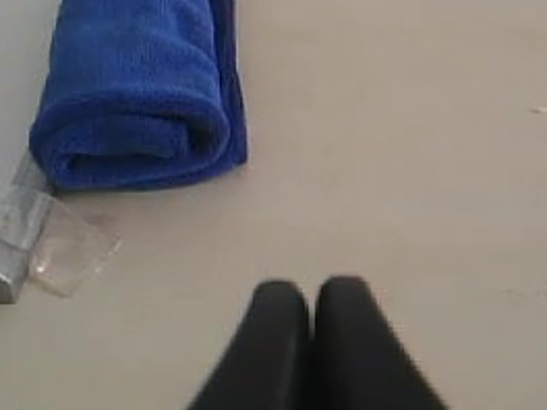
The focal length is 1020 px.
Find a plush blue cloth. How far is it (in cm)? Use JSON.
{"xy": [144, 96], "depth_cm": 36.8}
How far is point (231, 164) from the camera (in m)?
0.394
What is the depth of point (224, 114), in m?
0.392
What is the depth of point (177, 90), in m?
0.373
